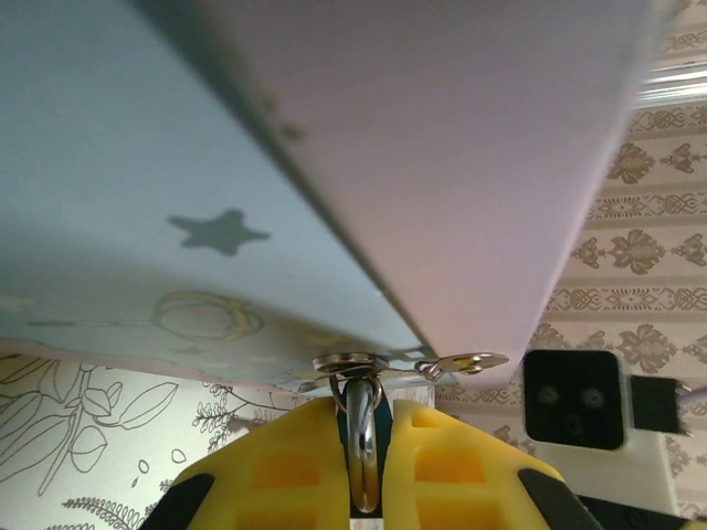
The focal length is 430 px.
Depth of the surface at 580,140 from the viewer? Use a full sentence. The surface at 580,140 has a depth from the camera of 3.8 centimeters.
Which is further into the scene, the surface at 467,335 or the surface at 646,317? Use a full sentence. Between the surface at 467,335 and the surface at 646,317, the greater distance from the camera belongs to the surface at 646,317.
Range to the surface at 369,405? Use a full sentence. The z-distance from the camera to the surface at 369,405 is 7.4 centimeters.
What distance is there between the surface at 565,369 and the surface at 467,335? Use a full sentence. The surface at 467,335 lies at a distance from the surface at 565,369 of about 14.3 centimeters.
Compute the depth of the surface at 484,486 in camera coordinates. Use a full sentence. The surface at 484,486 lies at roughly 6.0 centimeters from the camera.
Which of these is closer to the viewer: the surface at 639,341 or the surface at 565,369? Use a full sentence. Comparing the surface at 639,341 and the surface at 565,369, the smaller distance from the camera belongs to the surface at 565,369.
